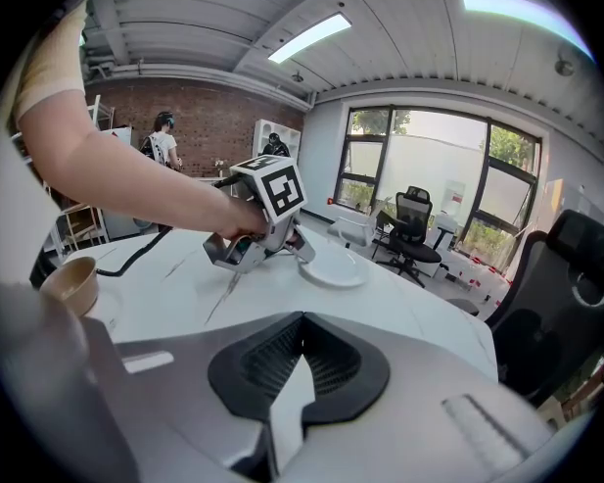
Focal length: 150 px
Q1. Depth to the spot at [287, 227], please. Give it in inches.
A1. Roughly 7.7in.

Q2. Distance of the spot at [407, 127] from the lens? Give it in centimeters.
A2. The camera is 184.3cm from the spot at [407, 127].

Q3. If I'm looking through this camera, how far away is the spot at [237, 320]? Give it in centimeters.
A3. 16.2cm.

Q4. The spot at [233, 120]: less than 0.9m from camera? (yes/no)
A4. No

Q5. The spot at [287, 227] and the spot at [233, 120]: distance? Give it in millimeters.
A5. ~3265mm

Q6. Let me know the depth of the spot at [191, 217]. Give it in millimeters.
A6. Depth: 143mm.

